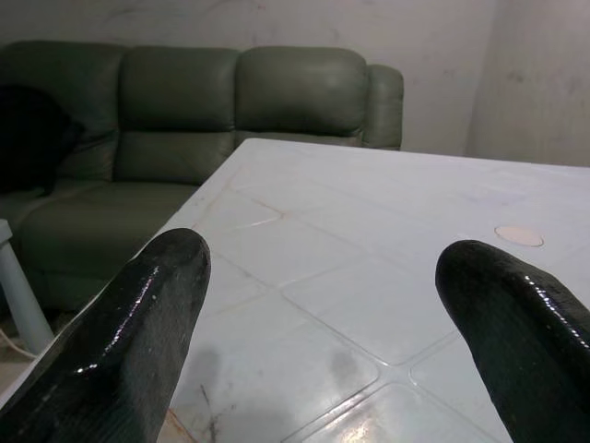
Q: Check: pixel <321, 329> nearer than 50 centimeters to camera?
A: yes
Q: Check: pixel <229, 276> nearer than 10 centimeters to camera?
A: no
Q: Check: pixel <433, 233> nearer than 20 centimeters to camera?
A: no
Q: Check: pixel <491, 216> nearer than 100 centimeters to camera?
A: yes
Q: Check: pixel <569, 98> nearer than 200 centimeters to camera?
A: yes
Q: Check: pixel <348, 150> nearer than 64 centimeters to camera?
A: no
